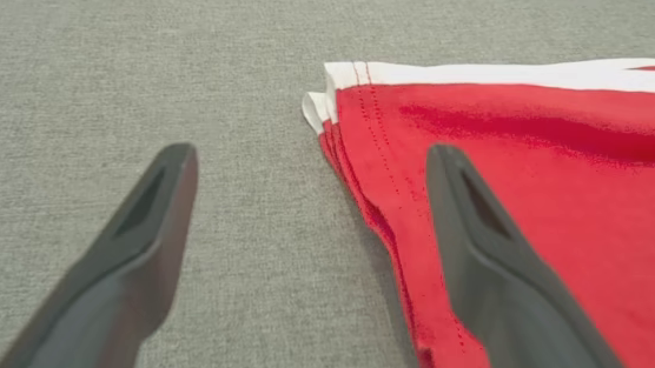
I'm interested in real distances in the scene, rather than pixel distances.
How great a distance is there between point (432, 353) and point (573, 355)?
0.315ft

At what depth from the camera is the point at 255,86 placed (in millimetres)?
262

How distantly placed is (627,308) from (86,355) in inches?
6.32

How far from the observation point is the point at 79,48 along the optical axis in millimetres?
275

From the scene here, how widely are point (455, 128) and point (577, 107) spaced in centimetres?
4.7

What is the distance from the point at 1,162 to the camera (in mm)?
218

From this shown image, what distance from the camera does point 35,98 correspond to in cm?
24.5

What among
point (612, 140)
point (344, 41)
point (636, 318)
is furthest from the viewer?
point (344, 41)

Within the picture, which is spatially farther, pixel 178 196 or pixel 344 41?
pixel 344 41

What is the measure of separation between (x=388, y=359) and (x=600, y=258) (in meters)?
0.079

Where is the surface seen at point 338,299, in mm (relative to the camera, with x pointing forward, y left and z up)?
(192, -3, -37)

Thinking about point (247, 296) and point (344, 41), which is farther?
point (344, 41)

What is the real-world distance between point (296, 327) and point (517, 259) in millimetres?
114

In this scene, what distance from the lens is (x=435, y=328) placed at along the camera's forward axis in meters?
0.167

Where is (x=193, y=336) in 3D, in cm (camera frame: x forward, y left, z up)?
(17.9, 4.1, -4.7)

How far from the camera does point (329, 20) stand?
310 mm

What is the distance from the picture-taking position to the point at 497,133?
0.231 meters

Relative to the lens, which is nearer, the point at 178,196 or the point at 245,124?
the point at 178,196

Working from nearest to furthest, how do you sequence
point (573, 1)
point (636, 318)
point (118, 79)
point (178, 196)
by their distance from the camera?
point (178, 196) < point (636, 318) < point (118, 79) < point (573, 1)

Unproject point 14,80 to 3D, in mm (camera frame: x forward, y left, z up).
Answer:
(254, 145, 48)

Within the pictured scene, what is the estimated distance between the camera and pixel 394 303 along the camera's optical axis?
0.632ft

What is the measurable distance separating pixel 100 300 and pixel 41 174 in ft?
0.544

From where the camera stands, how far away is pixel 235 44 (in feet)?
0.935
